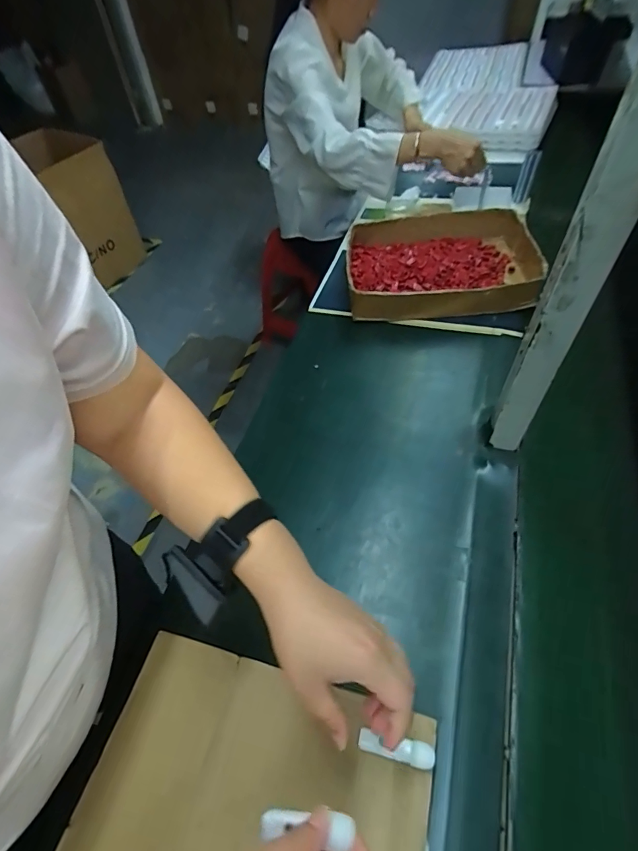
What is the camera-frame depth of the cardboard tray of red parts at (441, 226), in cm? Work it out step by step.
Opposite edges: (346, 276), (545, 260)
Actual size parallel to the image plane ≈ 40.1 cm
Apparent size = √((545 − 346)² + (276 − 260)²) = 200 px
Focal length ≈ 430 px
Depth = focal length × actual size ÷ apparent size = 430 × 40.1 ÷ 200 = 86.2 cm
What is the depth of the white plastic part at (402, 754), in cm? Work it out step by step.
Opposite edges: (359, 735), (435, 760)
Actual size parallel to the image plane ≈ 7.1 cm
Apparent size = √((435 − 359)² + (760 − 735)²) = 80 px
Depth = focal length × actual size ÷ apparent size = 430 × 7.1 ÷ 80 = 38.2 cm
